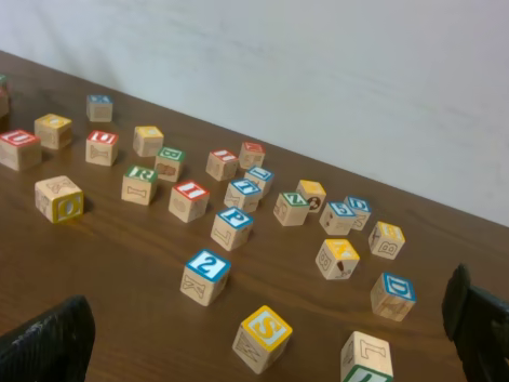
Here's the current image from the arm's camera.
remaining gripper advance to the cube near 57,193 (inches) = 8.5
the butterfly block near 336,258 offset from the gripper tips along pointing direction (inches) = 8.8
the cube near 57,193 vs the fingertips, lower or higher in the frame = higher
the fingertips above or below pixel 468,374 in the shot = above
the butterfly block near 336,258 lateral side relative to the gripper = right
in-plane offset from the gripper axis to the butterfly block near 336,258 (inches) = 2.9 to the right, then 5.3 down
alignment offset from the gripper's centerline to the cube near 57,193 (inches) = 7.4 to the left, then 2.4 down
